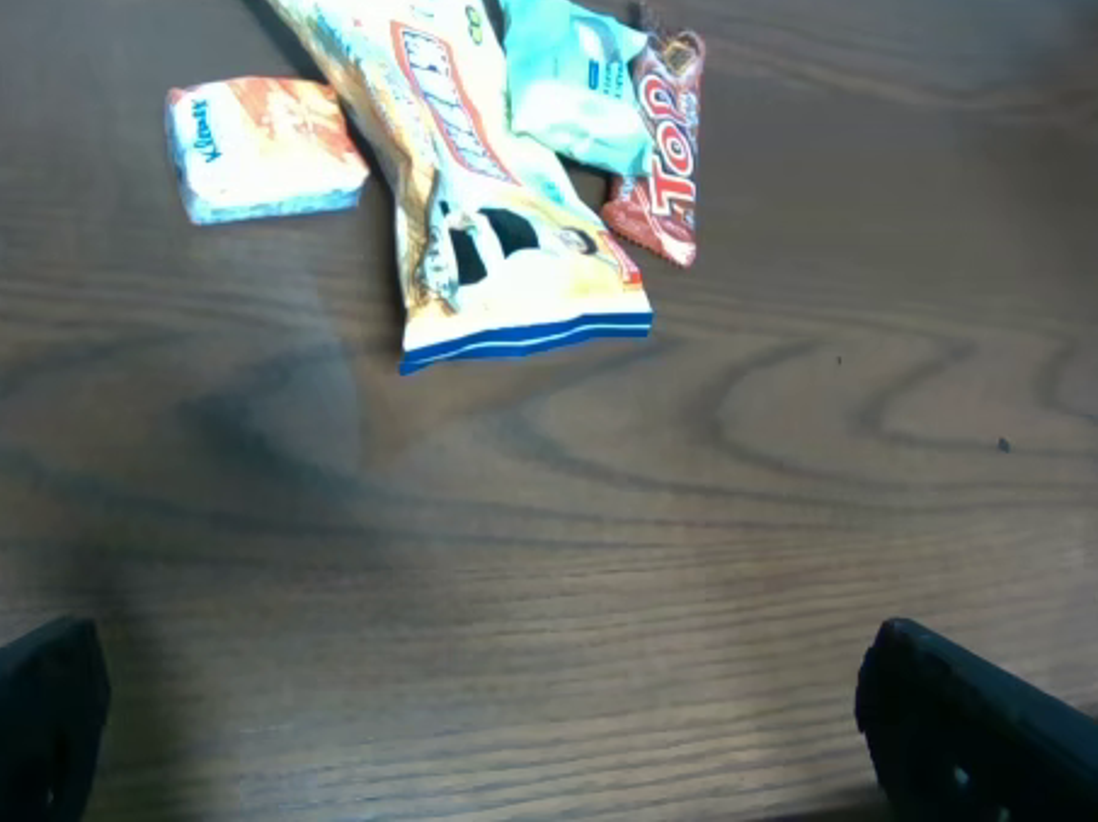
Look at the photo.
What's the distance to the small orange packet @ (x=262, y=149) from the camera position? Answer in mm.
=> Approx. 294 millimeters.
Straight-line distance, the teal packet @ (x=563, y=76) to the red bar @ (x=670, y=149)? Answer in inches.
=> Approx. 2.8 inches.
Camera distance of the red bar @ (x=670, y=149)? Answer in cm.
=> Approx. 38.5 centimeters.
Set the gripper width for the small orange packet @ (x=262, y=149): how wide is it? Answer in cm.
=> Approx. 6.8 centimeters.
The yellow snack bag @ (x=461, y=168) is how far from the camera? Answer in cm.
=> Approx. 30.4 centimeters.
